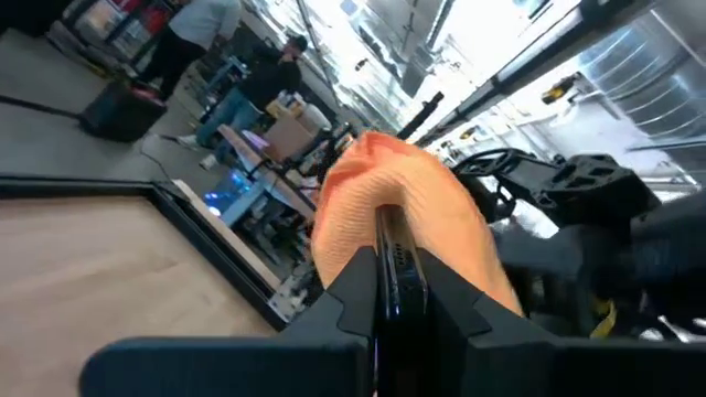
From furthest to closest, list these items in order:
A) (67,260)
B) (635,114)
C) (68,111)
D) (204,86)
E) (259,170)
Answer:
(204,86)
(635,114)
(68,111)
(259,170)
(67,260)

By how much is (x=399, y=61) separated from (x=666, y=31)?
3.097 m

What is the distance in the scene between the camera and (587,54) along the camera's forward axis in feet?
8.499

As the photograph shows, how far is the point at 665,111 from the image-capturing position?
250.4 centimetres

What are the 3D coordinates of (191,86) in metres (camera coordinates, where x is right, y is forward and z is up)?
(-2.244, 4.868, 1.574)

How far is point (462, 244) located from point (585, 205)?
14.3cm

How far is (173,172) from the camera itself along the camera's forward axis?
9.330 feet

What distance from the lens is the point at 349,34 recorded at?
16.078ft

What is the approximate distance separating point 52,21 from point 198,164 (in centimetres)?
158.0

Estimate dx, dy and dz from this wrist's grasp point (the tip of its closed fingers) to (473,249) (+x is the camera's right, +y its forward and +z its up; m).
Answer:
(0.030, 0.012, 0.003)

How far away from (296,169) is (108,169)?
1.154 m

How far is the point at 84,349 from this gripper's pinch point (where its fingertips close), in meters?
0.350

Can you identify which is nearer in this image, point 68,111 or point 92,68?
point 68,111

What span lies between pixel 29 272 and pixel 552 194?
0.458m

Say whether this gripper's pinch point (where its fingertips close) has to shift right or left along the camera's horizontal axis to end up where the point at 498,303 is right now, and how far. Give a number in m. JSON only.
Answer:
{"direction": "right", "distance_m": 0.018}

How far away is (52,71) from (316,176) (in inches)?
84.26

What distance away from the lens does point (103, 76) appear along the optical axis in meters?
3.343

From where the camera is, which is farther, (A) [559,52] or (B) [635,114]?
(B) [635,114]

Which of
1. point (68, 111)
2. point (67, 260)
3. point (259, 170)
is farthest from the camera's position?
point (68, 111)

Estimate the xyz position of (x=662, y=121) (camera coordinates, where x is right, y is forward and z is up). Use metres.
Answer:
(2.246, 2.583, 0.582)

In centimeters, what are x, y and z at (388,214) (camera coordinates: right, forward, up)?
(1.1, 11.9, -0.4)

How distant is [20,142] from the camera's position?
1766 millimetres

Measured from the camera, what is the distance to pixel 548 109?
420.2 cm

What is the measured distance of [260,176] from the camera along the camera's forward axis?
83.15 inches

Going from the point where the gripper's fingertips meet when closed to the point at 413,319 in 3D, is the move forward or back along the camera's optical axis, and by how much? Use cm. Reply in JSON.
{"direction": "back", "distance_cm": 3.7}

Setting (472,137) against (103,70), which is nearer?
(103,70)

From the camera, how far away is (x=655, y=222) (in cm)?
16.9
